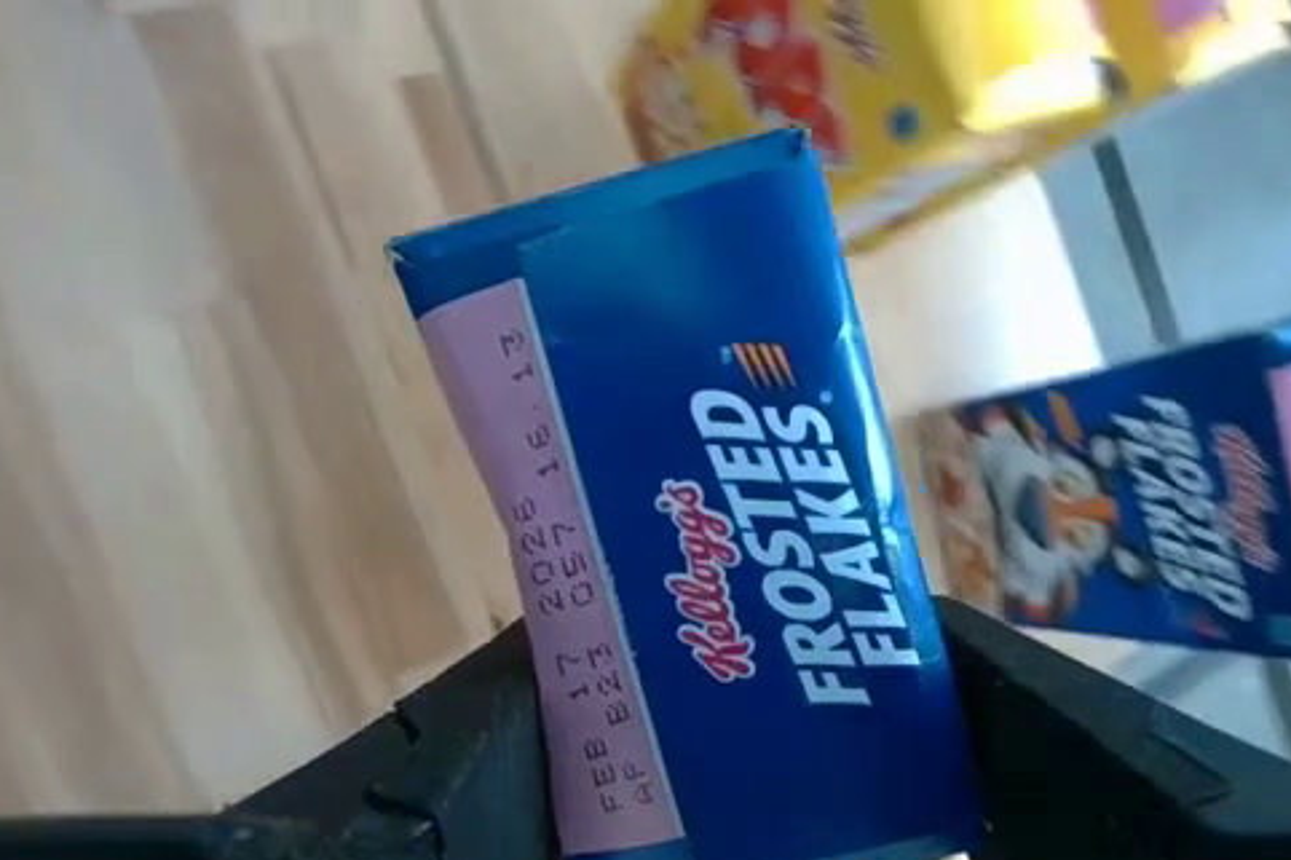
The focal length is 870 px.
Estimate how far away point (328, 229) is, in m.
0.368
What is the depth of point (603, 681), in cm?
8.4
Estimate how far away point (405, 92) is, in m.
0.384
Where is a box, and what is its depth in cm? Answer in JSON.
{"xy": [1182, 494], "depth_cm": 20.6}
